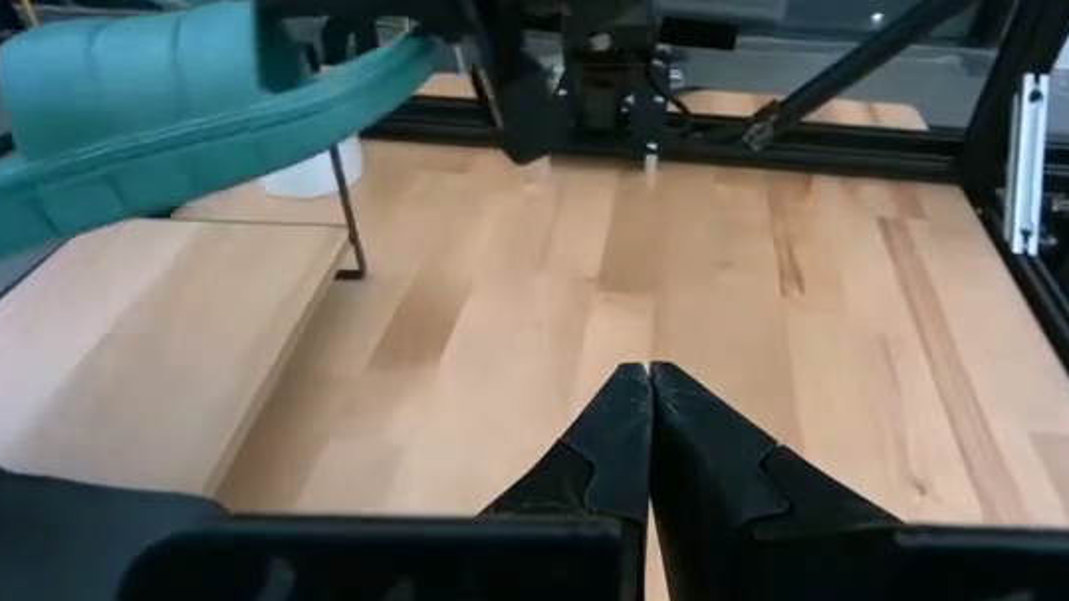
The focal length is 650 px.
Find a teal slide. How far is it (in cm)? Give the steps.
Pixel: (167, 106)
Edges: (154, 17), (202, 195)
Size in pixels = √((202 − 154)² + (195 − 17)²) = 184 px
Real size ≈ 6.2 cm
Distance = focal length × real size ÷ size in pixels = 650 × 6.2 ÷ 184 = 21.9 cm
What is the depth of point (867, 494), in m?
0.357
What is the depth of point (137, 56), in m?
0.210
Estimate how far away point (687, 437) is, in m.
0.078
